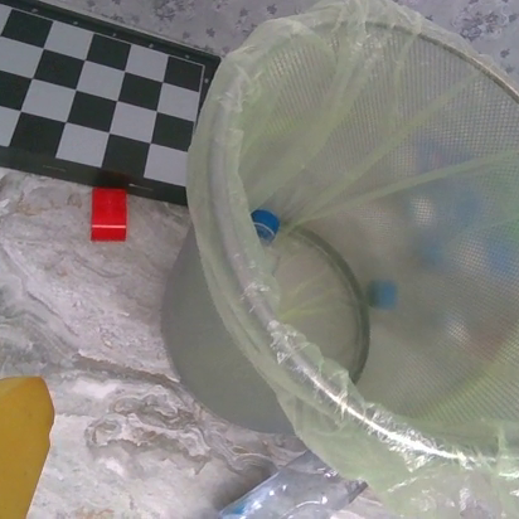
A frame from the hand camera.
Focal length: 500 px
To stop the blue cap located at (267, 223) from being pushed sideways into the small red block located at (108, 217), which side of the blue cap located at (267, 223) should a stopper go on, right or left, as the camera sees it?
Left
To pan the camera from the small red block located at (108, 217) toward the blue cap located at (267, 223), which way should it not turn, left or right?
Left
